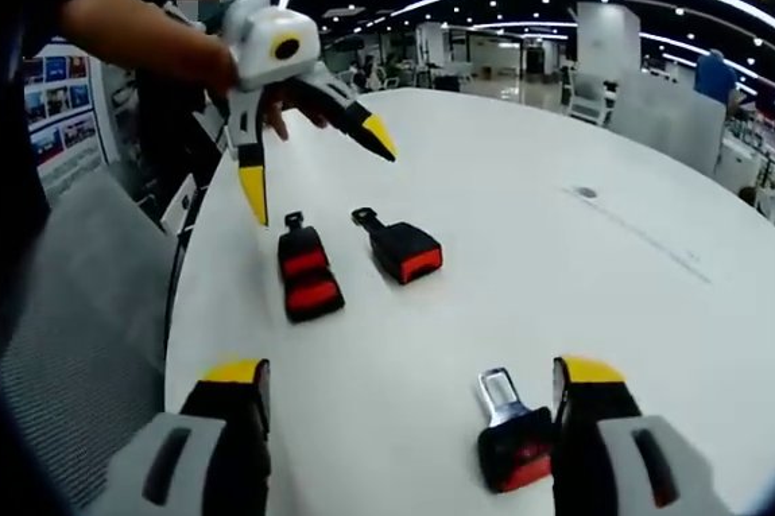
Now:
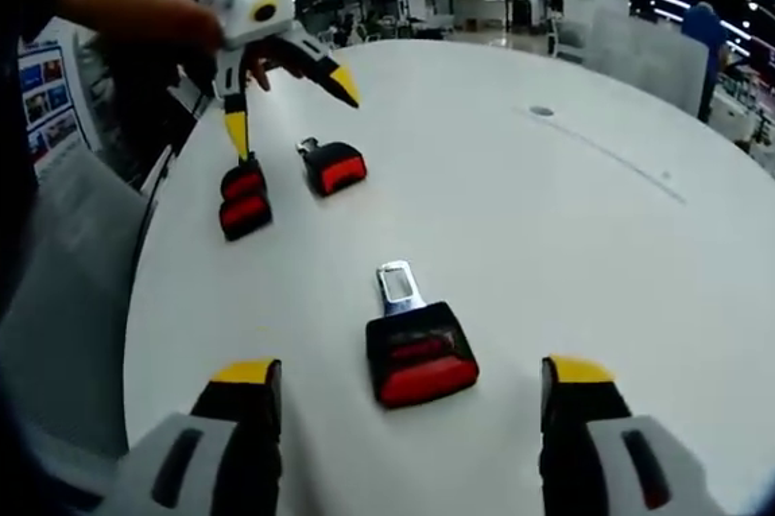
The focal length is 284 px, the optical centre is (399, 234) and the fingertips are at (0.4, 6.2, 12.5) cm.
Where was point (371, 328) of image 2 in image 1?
[486, 434]
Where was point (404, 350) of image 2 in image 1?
[517, 452]
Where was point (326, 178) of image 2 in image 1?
[406, 268]
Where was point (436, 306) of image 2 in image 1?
[539, 411]
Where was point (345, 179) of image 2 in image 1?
[423, 269]
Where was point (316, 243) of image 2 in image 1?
[400, 338]
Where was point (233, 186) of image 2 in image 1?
[293, 263]
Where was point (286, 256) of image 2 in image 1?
[368, 351]
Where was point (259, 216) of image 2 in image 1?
[331, 303]
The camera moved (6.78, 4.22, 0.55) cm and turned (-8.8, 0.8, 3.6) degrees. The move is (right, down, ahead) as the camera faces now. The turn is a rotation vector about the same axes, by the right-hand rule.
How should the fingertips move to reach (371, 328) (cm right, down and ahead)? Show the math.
In image 1: (486, 434)
Lens distortion: too large to triangulate
Depth by eye ≈ 13.5 cm
Right of the camera = (x − centre x) × depth ÷ focal length = (371 − 399) × 13.5 ÷ 284 = -1.3 cm
Down from the camera = (y − centre y) × depth ÷ focal length = (328 − 234) × 13.5 ÷ 284 = 4.5 cm
From the fingertips = (right, down, depth) − fingertips = (-1.3, 4.5, 13.5) − (0.4, 6.2, 12.5) = (-1.7, -1.7, 1.0) cm
If I closed now, would that point be between the fingertips? maybe
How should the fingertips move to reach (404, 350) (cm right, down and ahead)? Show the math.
In image 1: (517, 452)
Lens distortion: too large to triangulate
Depth by eye ≈ 11.9 cm
Right of the camera ≈ 0.2 cm
Down from the camera ≈ 5.1 cm
From the fingertips = (right, down, depth) − fingertips = (0.2, 5.1, 11.9) − (0.4, 6.2, 12.5) = (-0.2, -1.1, -0.6) cm
If I closed now, would that point be between the fingertips? maybe
